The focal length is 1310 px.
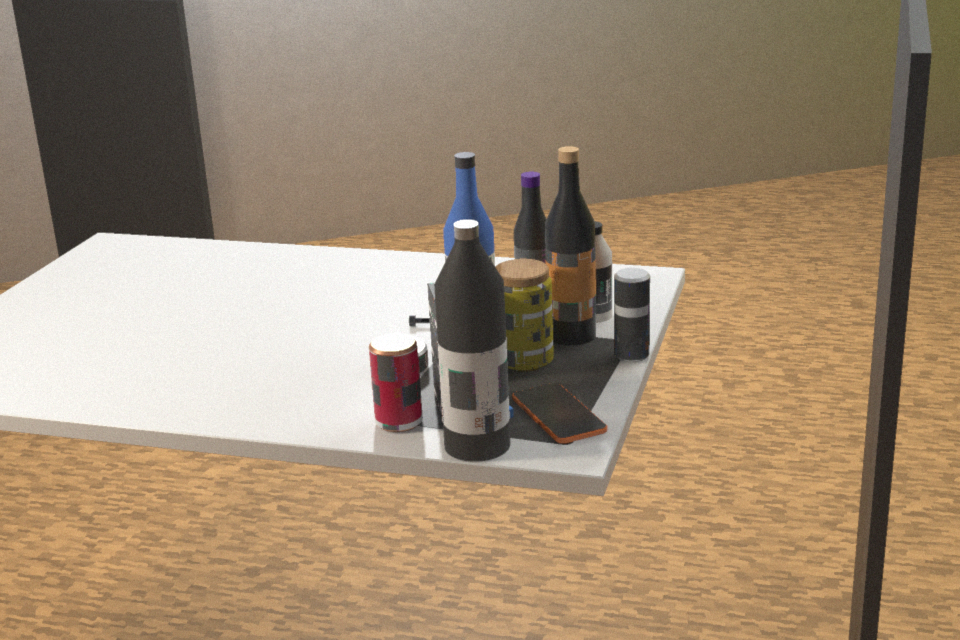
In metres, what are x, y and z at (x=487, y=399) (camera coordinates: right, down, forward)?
(0.010, 0.101, 1.672)

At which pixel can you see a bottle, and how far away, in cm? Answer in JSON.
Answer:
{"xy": [571, 257], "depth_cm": 196.2}

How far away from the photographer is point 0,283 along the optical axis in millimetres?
4501

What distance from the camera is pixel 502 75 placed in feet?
15.461

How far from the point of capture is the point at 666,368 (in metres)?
3.663

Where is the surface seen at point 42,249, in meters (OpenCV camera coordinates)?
(-1.499, -0.242, 4.501)

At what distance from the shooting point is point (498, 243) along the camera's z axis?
4645mm

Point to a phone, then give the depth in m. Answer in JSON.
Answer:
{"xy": [559, 413], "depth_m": 1.800}

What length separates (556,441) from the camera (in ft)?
5.713

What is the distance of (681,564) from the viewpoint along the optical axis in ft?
9.154

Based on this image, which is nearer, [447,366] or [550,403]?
[447,366]

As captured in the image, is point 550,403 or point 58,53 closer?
point 550,403

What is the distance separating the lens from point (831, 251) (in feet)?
14.534

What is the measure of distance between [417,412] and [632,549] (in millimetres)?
1200

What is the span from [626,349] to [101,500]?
5.525 ft

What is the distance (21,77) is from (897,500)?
300.9 cm

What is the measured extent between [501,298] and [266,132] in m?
3.080

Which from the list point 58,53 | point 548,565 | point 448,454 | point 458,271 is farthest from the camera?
point 58,53

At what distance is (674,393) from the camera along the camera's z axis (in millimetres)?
3521
